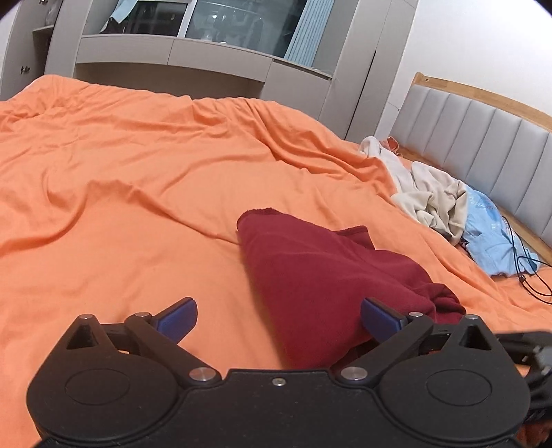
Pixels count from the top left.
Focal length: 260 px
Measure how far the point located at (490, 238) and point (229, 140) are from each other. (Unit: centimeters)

84.3

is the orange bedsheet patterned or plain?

it's plain orange with no print, just lots of soft wrinkles.

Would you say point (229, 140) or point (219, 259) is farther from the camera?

point (229, 140)

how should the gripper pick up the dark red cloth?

pinch a raised fold and lift gently

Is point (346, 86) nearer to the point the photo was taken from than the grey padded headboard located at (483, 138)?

No

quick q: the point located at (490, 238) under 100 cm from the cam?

Yes

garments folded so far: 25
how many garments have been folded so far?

25 garments

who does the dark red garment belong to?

can't tell that from the photo

